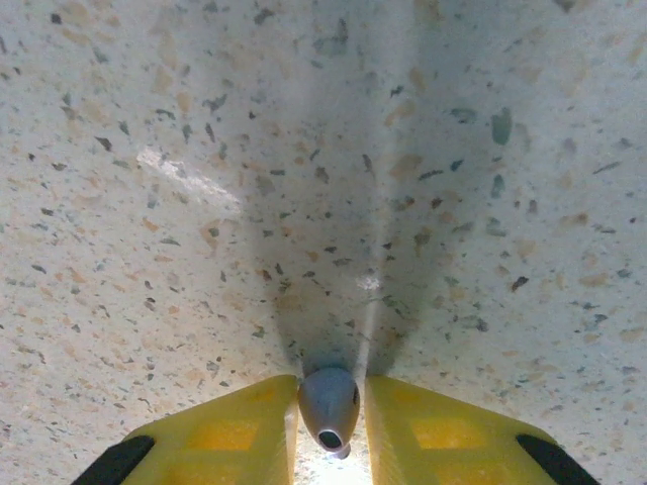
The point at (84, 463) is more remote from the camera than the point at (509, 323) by 0.050 meters.
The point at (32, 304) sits 0.090 meters from the camera.
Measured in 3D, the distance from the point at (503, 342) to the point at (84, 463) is 0.134 meters.
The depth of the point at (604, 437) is 0.092 meters.
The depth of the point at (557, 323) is 0.076 meters.
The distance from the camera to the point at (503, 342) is 0.080 meters.
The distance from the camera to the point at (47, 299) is 0.088 meters.
